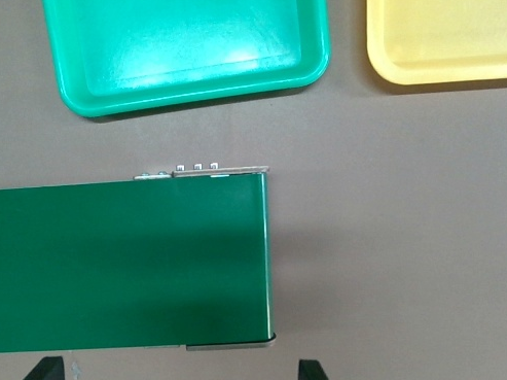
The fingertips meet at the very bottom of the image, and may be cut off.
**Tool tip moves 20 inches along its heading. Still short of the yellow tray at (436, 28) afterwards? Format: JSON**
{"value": false}

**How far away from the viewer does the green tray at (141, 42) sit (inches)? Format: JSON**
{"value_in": 15.1}

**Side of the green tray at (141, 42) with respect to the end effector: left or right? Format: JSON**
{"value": "left"}

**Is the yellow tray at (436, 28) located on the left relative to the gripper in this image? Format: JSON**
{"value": false}

